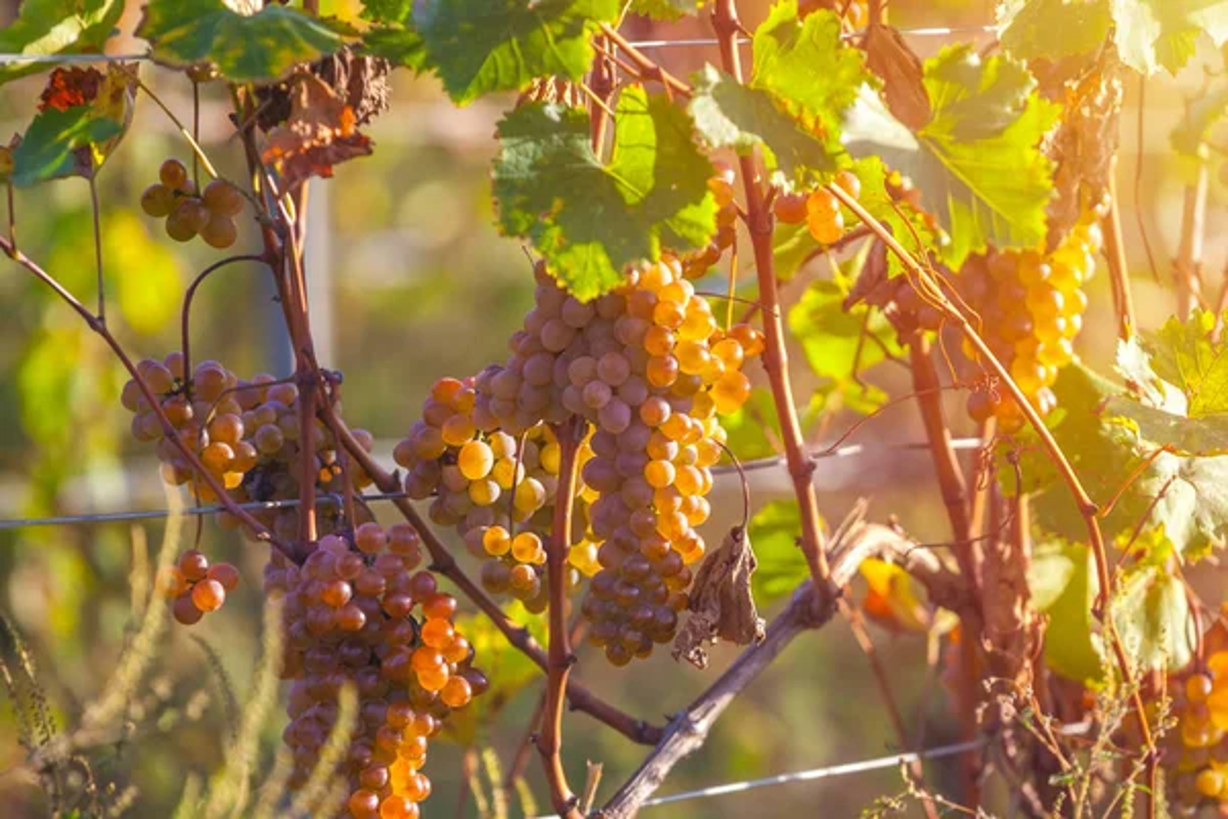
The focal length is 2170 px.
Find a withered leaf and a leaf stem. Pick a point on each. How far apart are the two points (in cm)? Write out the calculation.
Withered leaf: at (721, 600), depth ≈ 96.2 cm
Leaf stem: at (181, 130), depth ≈ 94.1 cm
Gap in the image plane ≈ 31.2 cm
Depth gap = 96.2 - 94.1 = 2.1 cm
Distance = √(gap in the image plane² + depth gap²) = √(31.2² + 2.1²) = 31.3 cm
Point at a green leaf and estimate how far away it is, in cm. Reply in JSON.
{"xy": [600, 193], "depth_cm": 89.5}
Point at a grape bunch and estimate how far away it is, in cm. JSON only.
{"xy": [621, 455], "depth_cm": 93.1}
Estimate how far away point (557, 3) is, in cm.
87.9
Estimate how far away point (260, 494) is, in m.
1.025
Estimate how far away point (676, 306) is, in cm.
92.6
